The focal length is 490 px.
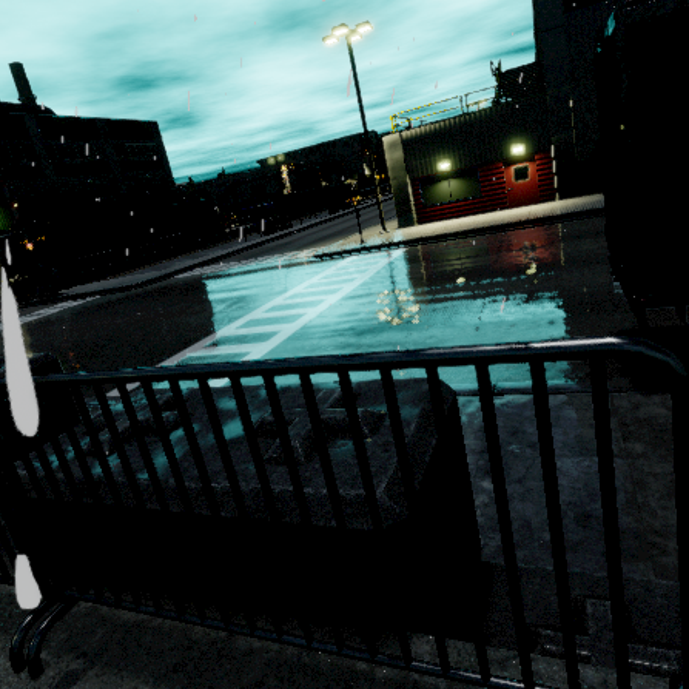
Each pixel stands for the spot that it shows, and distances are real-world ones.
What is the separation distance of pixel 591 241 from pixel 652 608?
47.3ft

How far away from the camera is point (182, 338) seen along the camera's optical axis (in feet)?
45.0

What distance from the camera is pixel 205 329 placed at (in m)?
14.2

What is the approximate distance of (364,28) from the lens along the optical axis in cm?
2319

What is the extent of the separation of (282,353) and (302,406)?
26.8 ft

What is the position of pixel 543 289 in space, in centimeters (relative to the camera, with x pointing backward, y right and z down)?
(-1083, 436, -125)

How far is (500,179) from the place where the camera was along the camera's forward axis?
2438 centimetres

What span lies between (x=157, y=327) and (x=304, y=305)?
5.19 metres

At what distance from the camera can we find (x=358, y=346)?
977 centimetres

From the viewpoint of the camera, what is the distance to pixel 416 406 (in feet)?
6.62

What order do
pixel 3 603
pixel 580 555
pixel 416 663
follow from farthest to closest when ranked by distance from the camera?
1. pixel 580 555
2. pixel 3 603
3. pixel 416 663

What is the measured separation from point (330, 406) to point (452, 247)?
17.7 m

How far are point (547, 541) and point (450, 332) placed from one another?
5.98 m

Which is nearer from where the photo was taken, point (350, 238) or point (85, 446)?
point (85, 446)

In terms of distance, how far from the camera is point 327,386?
7.95 ft

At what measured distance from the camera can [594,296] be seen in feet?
31.4

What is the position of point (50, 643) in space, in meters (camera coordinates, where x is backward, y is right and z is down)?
(-1.82, -1.07, 1.08)

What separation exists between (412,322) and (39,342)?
1473 cm

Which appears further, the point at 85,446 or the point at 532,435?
the point at 532,435

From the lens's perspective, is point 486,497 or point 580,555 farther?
point 486,497

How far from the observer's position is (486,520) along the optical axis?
158 inches

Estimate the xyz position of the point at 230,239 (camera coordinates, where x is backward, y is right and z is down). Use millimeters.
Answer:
(-54293, -12712, -11794)

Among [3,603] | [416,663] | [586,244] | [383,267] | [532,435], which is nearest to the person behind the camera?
[416,663]
